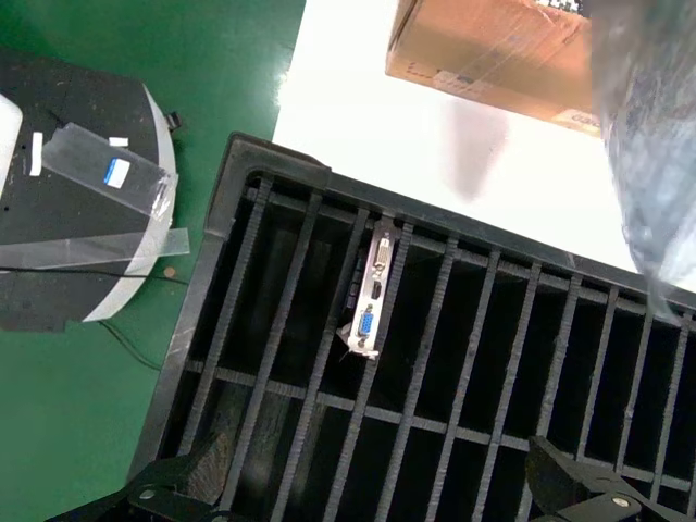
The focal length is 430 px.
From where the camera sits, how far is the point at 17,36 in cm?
104.6

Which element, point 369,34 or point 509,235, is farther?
point 369,34

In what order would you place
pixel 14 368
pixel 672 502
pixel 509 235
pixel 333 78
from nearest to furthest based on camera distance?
pixel 509 235 → pixel 672 502 → pixel 333 78 → pixel 14 368

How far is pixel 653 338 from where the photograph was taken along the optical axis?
1.281 ft

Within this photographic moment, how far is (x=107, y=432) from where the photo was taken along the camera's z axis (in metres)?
1.049

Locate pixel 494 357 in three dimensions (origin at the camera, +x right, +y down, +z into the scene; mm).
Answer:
(127, 82, 374)

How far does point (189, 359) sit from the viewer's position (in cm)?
29.6

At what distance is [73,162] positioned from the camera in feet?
2.715

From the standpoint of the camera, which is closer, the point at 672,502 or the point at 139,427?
the point at 672,502

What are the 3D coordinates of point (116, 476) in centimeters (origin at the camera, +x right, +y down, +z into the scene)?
(-58.1, 53.1, 104.9)

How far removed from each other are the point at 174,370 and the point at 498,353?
0.861ft

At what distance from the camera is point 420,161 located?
0.488m

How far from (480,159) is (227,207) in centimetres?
32.3

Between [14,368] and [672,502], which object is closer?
[672,502]

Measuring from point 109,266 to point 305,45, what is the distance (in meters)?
0.615

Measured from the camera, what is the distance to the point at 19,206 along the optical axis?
0.811 m

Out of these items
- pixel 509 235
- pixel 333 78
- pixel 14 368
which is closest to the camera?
pixel 509 235

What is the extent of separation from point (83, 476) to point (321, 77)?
1113 mm

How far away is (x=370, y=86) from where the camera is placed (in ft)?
1.588

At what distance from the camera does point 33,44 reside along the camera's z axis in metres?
1.050

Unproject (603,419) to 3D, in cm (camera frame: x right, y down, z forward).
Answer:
(23.2, 14.3, 38.7)

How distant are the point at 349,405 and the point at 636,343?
26.5cm

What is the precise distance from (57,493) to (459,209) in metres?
1.170
